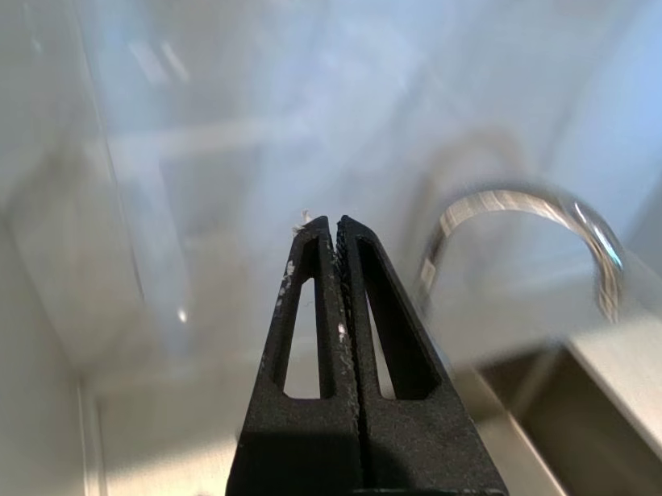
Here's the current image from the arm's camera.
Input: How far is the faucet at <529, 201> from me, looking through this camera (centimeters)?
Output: It's roughly 73.0 cm from the lens.
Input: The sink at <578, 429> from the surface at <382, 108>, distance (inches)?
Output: It's about 23.4 in.
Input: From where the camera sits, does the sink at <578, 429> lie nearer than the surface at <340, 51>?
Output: No
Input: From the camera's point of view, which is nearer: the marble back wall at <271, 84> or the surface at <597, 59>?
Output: The marble back wall at <271, 84> is nearer the lens.
